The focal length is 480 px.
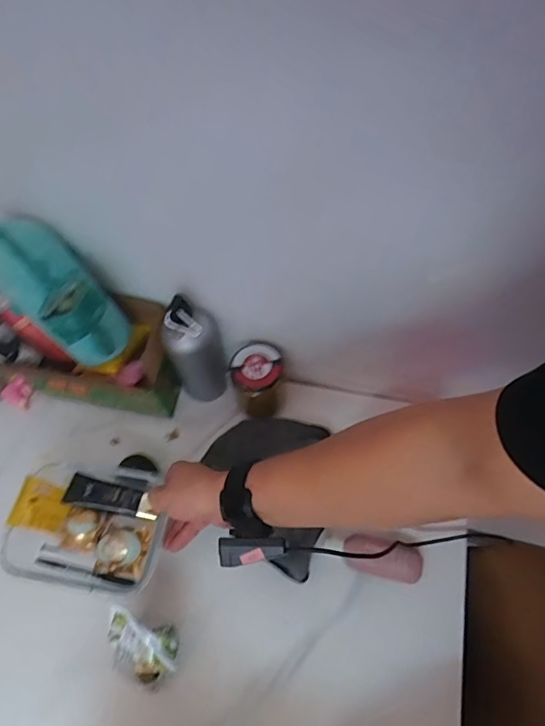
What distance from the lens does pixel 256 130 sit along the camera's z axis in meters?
0.661

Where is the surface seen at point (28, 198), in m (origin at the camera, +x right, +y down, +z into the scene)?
(-0.502, -0.338, 0.974)

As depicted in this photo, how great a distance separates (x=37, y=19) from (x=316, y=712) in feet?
3.310

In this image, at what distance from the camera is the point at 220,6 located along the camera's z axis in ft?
1.660

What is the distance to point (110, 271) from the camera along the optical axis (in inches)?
42.92

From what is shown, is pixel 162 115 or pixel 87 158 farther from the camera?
pixel 87 158

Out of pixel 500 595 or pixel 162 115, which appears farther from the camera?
pixel 162 115

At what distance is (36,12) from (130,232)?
392 mm

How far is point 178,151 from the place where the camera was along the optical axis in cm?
79.3

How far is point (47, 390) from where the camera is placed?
747 mm

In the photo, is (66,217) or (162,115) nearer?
(162,115)

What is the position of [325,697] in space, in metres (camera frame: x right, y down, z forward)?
(0.066, 0.419, 0.588)

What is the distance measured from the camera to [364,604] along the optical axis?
0.633 metres

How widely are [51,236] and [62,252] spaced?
21mm

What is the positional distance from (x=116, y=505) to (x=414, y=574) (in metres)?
0.390

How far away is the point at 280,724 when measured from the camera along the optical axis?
22.50 inches

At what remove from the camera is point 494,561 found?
1.953 ft

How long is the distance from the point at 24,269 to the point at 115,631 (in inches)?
16.96

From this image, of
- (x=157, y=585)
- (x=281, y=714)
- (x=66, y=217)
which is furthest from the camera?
(x=66, y=217)

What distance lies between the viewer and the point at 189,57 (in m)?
0.609

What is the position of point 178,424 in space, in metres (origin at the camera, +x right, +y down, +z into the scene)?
(-0.153, 0.099, 0.762)

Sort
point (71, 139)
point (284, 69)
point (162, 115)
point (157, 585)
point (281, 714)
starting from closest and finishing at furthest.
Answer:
point (284, 69), point (281, 714), point (157, 585), point (162, 115), point (71, 139)

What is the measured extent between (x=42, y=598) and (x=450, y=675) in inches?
21.56
